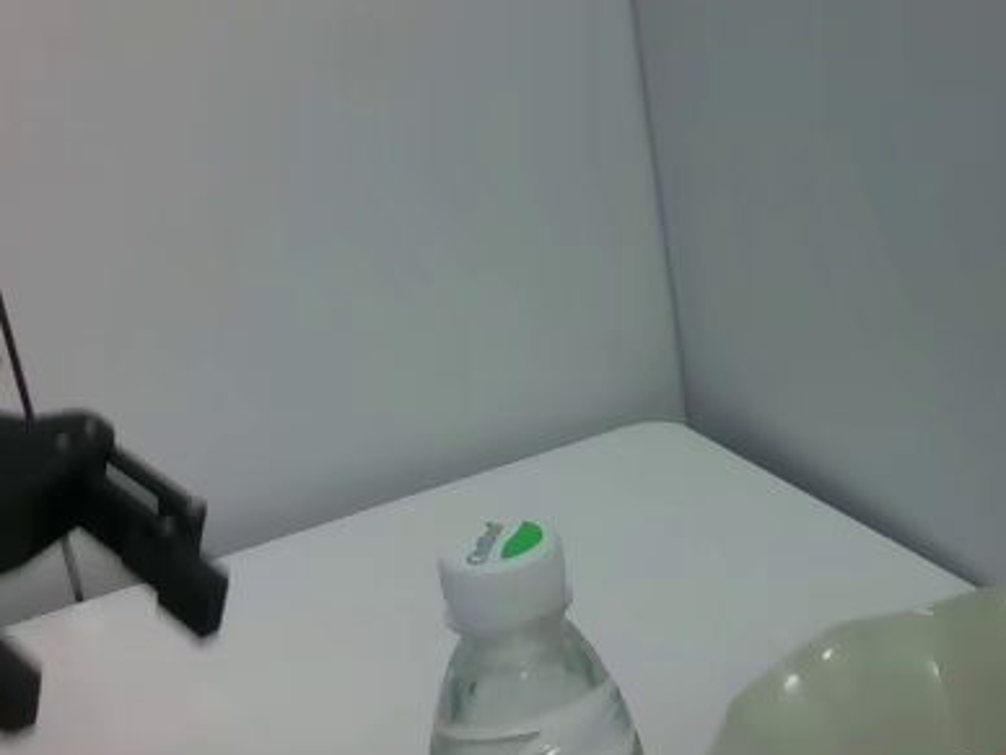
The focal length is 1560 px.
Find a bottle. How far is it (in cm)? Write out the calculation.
Location: (532, 730)
Edge pixels: (430, 735), (628, 709)
Size in pixels = √((628 - 430)² + (735 - 709)²) = 200 px
Physical size ≈ 5.2 cm
Depth = focal length · physical size / size in pixels = 1560 · 5.2 / 200 = 40.6 cm
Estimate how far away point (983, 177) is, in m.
0.641
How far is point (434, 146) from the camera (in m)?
0.869
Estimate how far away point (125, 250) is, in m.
0.805
